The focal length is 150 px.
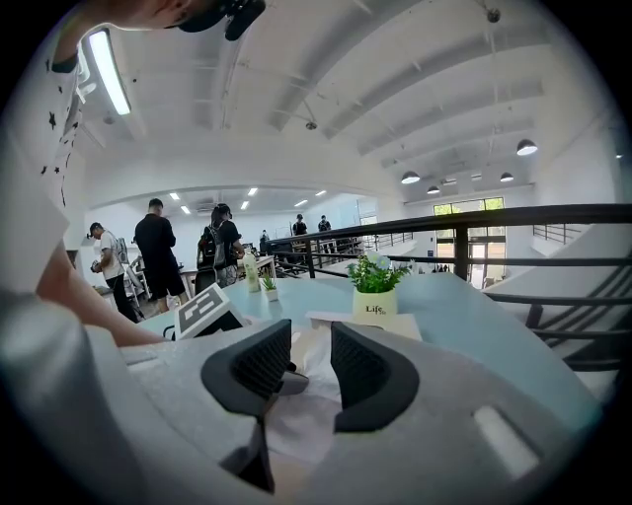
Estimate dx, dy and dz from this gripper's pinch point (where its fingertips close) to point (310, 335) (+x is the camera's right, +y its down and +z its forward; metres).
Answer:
(-0.001, 0.149, 0.225)

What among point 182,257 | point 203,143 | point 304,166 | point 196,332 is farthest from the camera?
point 182,257

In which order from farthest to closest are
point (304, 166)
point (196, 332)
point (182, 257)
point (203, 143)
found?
point (182, 257), point (304, 166), point (203, 143), point (196, 332)

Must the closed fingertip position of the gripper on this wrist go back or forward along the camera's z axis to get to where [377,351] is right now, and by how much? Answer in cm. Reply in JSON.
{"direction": "back", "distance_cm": 4.3}

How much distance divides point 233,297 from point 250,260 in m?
0.199

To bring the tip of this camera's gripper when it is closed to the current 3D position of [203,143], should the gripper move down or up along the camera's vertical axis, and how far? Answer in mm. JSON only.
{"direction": "up", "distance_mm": 2206}

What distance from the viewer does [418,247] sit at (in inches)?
212.50

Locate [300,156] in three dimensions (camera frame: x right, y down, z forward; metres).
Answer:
(-0.309, -2.275, 3.199)

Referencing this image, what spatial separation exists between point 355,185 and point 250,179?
9.378ft

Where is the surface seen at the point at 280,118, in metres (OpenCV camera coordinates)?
(-0.698, -2.842, 2.531)

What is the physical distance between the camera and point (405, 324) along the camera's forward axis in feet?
0.788

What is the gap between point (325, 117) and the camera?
267.8 cm

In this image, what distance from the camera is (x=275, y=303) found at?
1.825 ft

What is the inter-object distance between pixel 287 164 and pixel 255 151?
761mm

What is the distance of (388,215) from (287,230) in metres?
3.603

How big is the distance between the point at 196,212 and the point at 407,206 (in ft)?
25.578

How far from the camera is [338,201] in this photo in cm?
533.9

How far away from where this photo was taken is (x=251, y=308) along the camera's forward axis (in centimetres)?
52.8

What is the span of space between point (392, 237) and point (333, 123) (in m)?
4.184

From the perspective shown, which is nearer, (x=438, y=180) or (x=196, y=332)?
(x=196, y=332)

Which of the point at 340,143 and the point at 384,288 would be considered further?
the point at 340,143

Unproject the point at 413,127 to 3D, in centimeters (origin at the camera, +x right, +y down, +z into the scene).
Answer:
(246.7, -308.4, 265.8)

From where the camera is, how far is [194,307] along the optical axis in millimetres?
138

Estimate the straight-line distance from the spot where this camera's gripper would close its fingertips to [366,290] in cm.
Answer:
29.7

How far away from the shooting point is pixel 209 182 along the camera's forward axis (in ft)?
7.615

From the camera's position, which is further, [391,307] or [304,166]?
[304,166]

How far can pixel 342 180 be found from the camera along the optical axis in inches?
148.94
